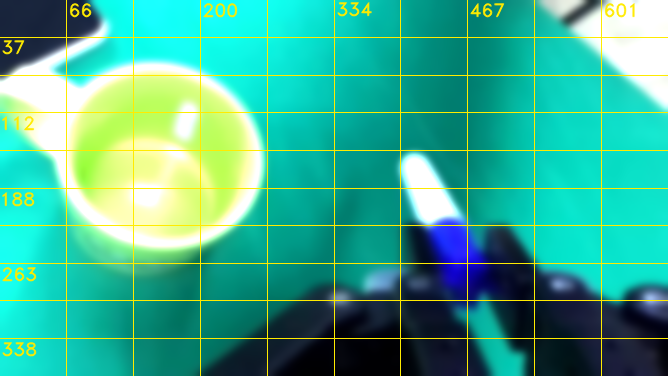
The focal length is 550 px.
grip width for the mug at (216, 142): 0.08 meters
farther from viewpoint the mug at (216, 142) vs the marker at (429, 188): the mug
